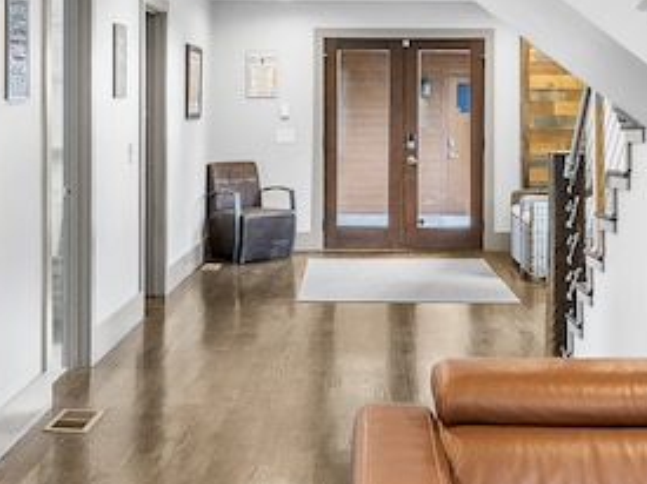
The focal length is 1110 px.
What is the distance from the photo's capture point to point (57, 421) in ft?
16.6

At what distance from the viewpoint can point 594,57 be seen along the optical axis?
3.53m

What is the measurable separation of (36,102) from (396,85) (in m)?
6.05

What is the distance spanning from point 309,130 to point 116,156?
4389 millimetres

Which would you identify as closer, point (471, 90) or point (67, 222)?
point (67, 222)

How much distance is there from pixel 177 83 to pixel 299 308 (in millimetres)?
2155

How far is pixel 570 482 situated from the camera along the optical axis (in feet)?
8.29

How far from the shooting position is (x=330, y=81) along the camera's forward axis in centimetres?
1061

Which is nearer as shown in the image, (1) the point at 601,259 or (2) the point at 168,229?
(1) the point at 601,259

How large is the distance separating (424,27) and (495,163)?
1463mm

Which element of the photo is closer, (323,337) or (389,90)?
(323,337)

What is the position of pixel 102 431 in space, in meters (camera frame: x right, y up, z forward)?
(-0.95, -0.81, 4.91)

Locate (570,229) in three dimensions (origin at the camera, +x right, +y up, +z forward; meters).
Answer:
(1.28, 0.07, 5.68)

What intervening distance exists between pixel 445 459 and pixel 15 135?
275 cm

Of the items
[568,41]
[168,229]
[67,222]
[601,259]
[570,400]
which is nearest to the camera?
[570,400]

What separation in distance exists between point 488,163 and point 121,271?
15.6 feet

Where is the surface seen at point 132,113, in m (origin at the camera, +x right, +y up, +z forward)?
(-1.18, 0.80, 6.94)

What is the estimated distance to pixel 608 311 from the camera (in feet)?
15.7

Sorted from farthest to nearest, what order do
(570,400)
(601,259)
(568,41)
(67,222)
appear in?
(67,222) > (601,259) > (568,41) > (570,400)

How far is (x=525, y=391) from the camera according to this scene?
8.64 ft

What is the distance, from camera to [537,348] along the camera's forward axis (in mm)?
6453

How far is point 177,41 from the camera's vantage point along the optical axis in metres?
8.53

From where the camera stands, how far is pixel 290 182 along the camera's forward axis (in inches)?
424
